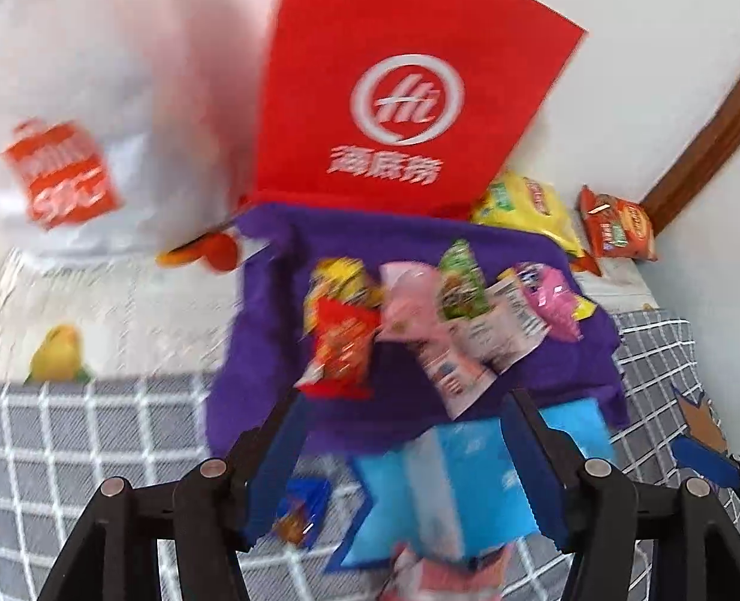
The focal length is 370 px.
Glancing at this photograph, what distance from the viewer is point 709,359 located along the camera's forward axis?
17.67 inches

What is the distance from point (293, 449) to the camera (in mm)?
101

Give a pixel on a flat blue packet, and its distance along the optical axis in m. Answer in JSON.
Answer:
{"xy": [454, 484], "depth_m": 0.194}

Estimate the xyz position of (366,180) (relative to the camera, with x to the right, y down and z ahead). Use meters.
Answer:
(-0.004, -0.107, 0.319)

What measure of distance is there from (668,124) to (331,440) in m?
0.651

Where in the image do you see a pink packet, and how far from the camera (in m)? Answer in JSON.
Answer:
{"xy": [442, 598], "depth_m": 0.158}

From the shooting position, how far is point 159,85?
17.6cm

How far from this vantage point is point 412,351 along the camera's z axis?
303 mm

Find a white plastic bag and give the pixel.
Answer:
(70, 124)

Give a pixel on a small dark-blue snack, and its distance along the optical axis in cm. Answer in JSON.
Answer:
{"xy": [298, 508], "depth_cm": 20.3}

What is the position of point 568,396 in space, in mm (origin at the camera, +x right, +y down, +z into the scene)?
(173, 85, 283)

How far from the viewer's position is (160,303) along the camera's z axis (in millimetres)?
272

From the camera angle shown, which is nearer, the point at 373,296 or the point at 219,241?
the point at 373,296

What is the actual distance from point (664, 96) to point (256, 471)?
63.7 centimetres

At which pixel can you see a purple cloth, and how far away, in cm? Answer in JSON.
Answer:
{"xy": [268, 364], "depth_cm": 22.9}

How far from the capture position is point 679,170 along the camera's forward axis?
18.26 inches

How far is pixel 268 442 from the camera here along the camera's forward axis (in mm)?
87

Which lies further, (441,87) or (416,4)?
(441,87)

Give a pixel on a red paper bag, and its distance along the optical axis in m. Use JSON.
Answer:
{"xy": [412, 82], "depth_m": 0.242}

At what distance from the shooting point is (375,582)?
19.3 cm

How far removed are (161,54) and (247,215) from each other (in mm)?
157
